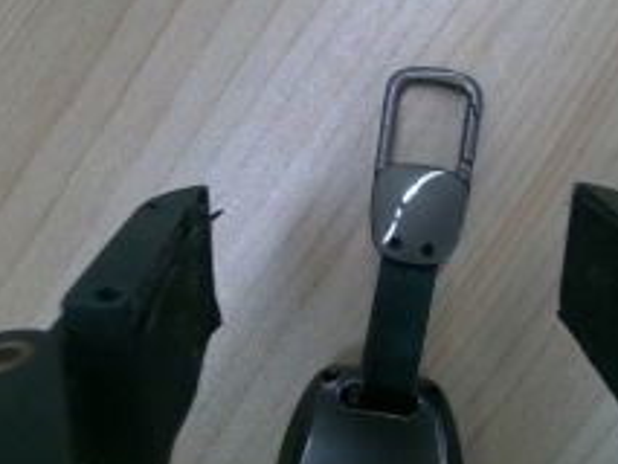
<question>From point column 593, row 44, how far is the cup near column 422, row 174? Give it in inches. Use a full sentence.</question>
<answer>No cup in view, so I can't say.</answer>
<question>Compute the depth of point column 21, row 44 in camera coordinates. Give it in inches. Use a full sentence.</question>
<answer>The camera is separated from point column 21, row 44 by 5.9 inches.</answer>
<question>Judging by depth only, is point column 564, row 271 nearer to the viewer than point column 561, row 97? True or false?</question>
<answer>true</answer>
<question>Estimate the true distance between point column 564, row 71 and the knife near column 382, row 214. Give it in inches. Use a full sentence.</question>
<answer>The camera can't see the knife from here.</answer>
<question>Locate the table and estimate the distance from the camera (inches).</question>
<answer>column 1, row 21, 6.0 inches</answer>
